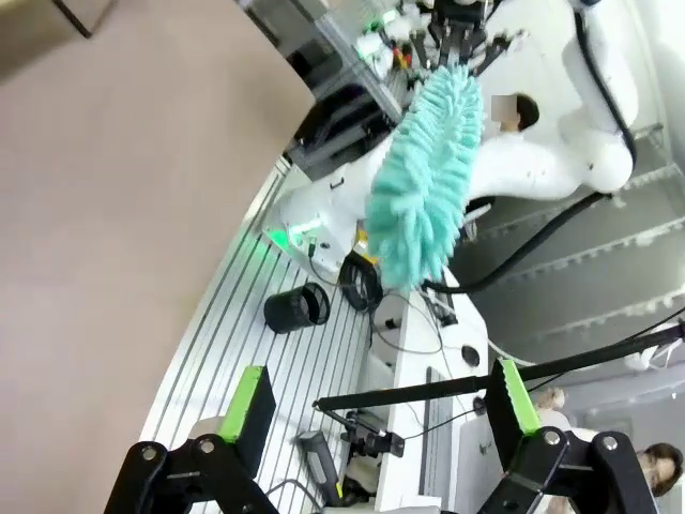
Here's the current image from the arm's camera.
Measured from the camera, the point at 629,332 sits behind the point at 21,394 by 1.747 m.
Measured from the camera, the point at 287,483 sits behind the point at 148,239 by 0.208 m.
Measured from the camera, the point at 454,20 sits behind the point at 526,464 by 0.337 m.
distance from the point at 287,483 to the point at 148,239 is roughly 0.501 m
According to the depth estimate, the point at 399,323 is 0.967 m from the camera.
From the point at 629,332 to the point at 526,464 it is 2.681 m.
